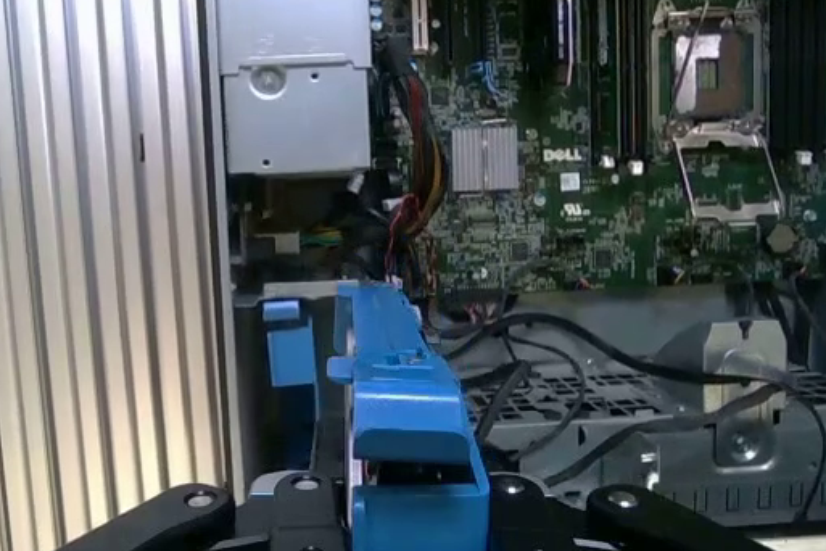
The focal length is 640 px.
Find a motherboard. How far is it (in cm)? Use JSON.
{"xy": [596, 99], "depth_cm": 43.1}
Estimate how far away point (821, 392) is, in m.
0.41
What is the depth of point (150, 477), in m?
0.47
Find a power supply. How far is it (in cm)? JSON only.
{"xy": [293, 2], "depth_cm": 27.9}
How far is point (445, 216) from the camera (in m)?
0.44
